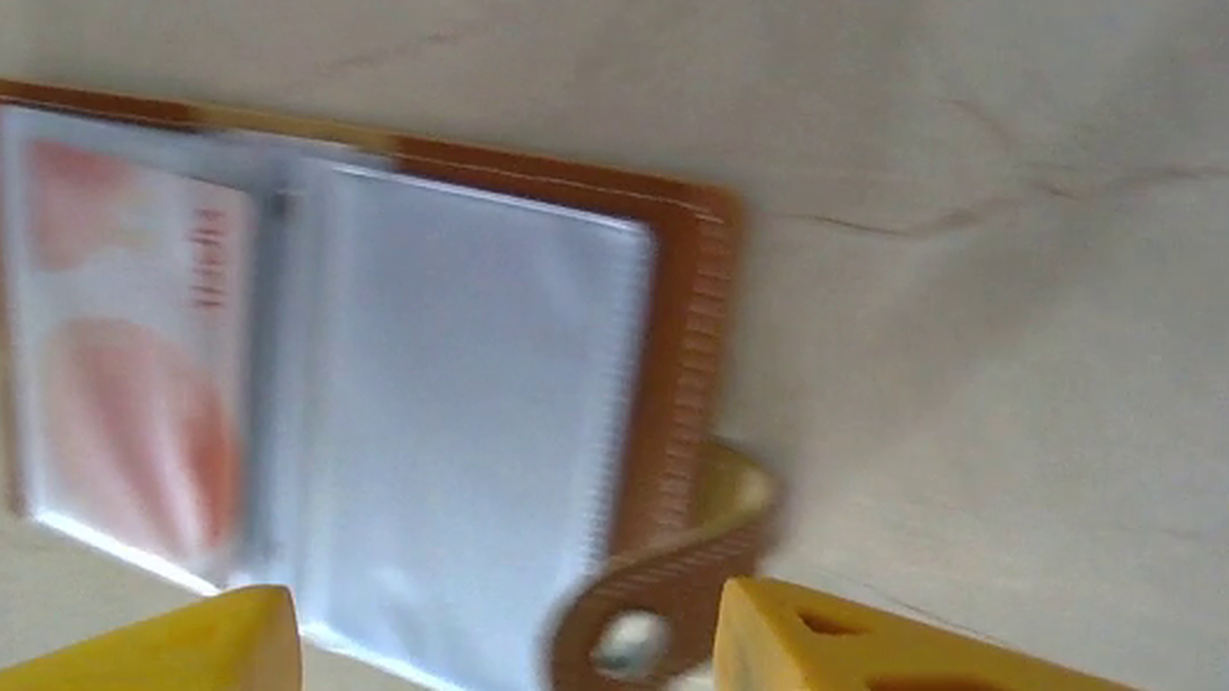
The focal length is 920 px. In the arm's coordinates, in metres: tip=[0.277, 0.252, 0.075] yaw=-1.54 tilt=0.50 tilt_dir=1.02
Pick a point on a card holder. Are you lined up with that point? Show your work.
Card holder: pixel (394, 378)
Spot straight below the gripper: (652, 447)
Offset right in the image ≈ -0.044 m
Offset up in the image ≈ 0.007 m
Image right, in the arm's axes = (cos(yaw), sin(yaw)) = (cos(-1.54), sin(-1.54)) = (0.031, -1.000)
Image up, in the arm's axes = (-sin(yaw), cos(yaw)) = (1.000, 0.031)
Move = offset right × image right + offset up × image up = -0.044 × (0.031, -1.000) + 0.007 × (1.000, 0.031) = (0.006, 0.044) m
Target = tip + move = (0.277, 0.252) + (0.006, 0.044) = (0.283, 0.296) m
Distance to move = √(0.006² + 0.044²) = 0.044 m
Lined up (within 0.02 m)? 0.044 ≥ 0.02, so no
